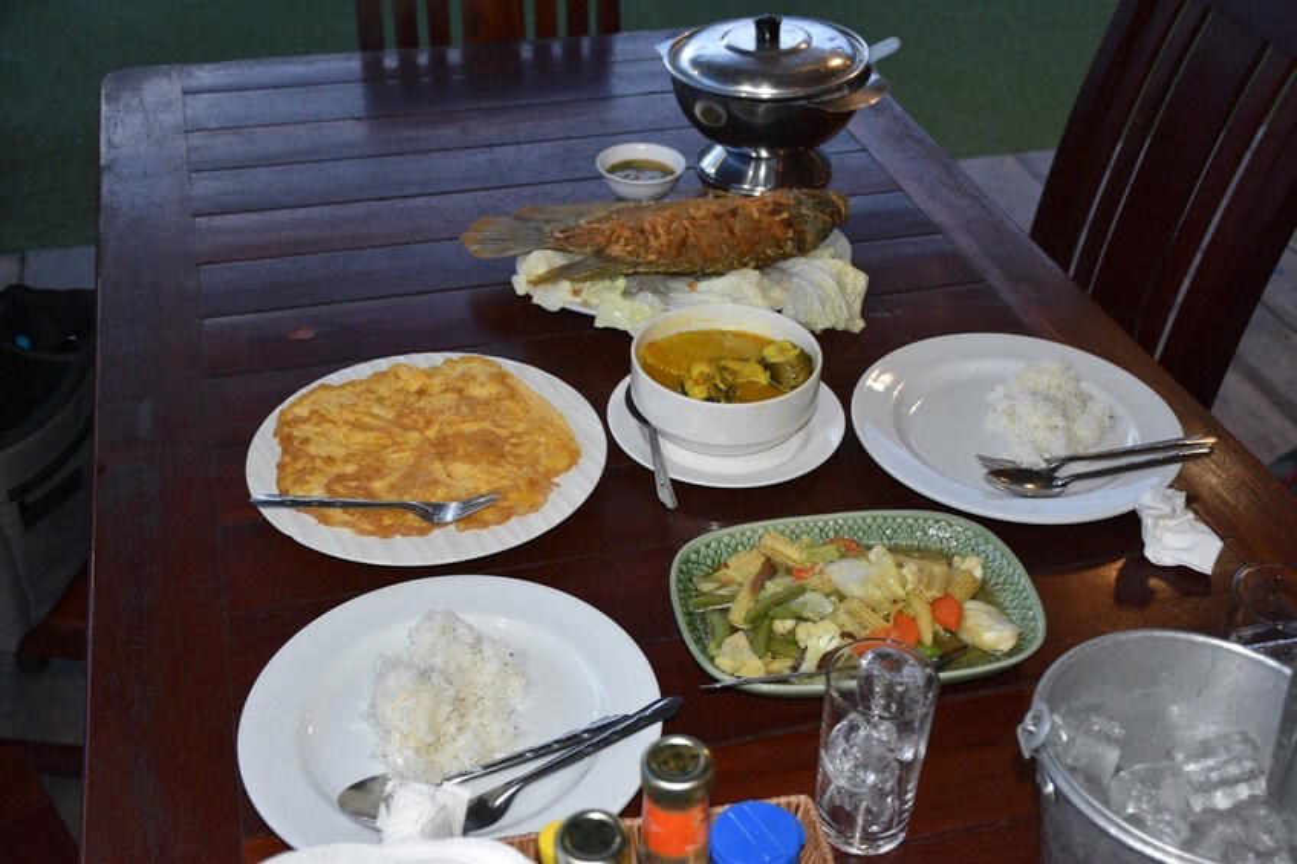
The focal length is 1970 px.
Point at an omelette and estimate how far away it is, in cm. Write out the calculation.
Location: (422, 445)
Endpoints: (282, 451), (575, 439)
Span in pixels = sqrt((575 - 282)^2 + (451 - 439)^2) = 293 px
Real span ≈ 21.1 cm
Distance = focal length * real span / span in pixels = 1970 * 21.1 / 293 = 141.9 cm
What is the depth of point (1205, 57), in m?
1.837
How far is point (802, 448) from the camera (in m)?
1.445
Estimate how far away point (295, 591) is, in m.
1.307
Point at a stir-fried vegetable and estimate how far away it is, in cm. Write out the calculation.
Location: (838, 603)
Endpoints: (689, 606), (997, 609)
Span in pixels = sqrt((997 - 689)^2 + (609 - 606)^2) = 308 px
Real span ≈ 19.8 cm
Distance = focal length * real span / span in pixels = 1970 * 19.8 / 308 = 126.6 cm
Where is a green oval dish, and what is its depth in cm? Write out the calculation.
Location: (871, 532)
Endpoints: (672, 575), (1033, 587)
Span in pixels = sqrt((1033 - 672)^2 + (587 - 575)^2) = 361 px
Real span ≈ 23.9 cm
Distance = focal length * real span / span in pixels = 1970 * 23.9 / 361 = 130.4 cm
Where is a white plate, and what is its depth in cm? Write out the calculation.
Location: (377, 623)
Endpoints: (239, 733), (652, 669)
Span in pixels = sqrt((652 - 239)^2 + (733 - 669)^2) = 418 px
Real span ≈ 25.7 cm
Distance = focal length * real span / span in pixels = 1970 * 25.7 / 418 = 121.1 cm
